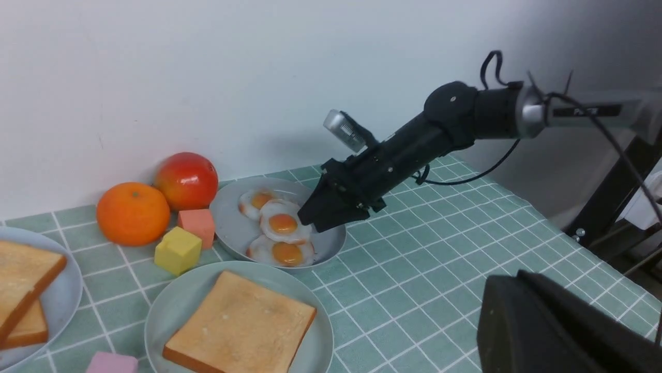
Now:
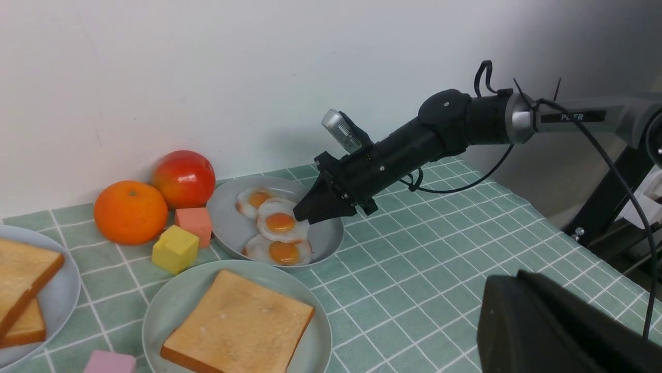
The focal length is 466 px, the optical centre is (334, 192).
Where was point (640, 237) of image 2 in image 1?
[641, 238]
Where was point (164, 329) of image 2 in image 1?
[166, 330]
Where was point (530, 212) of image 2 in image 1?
[531, 213]
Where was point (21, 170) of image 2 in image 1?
[24, 171]
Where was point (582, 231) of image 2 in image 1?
[583, 232]
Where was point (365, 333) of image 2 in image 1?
[366, 334]
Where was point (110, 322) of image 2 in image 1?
[112, 323]
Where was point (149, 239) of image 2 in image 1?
[151, 240]
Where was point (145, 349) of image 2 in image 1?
[147, 350]
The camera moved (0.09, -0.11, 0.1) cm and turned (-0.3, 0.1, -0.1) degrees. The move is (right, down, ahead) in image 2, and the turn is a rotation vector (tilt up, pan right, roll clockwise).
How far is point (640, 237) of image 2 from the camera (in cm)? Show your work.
Match in image 1: (641, 238)
Lens distortion: small
With the camera's turn undone = (641, 238) rotated by (0.3, -0.1, 0.1) degrees = (640, 236)
Disparity in y = 236 − 237 = -1 px, too small to triangulate
Depth ≈ 93.1 cm
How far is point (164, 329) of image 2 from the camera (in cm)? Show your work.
Match in image 1: (166, 330)
Lens distortion: small
With the camera's turn undone = (166, 330) rotated by (0.3, -0.1, 0.1) degrees = (165, 327)
Disparity in y = 327 − 329 = -2 px, too small to triangulate
Depth ≈ 46.8 cm
